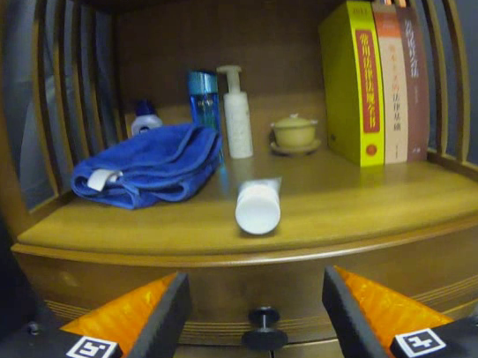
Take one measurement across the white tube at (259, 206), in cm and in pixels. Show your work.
Actual span ≈ 3.7 cm
Opposite edges: (235, 208), (279, 206)
Span in pixels = √((279 - 235)² + (208 - 206)²) = 44 px
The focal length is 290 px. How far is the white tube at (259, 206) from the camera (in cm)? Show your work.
Distance = focal length · actual span / span in pixels = 290 · 3.7 / 44 = 24.4 cm
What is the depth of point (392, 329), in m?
0.079
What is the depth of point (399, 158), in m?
0.403
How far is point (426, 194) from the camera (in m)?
0.285
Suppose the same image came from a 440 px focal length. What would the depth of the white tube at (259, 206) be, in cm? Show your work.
Distance = focal length · actual span / span in pixels = 440 · 3.7 / 44 = 37.0 cm
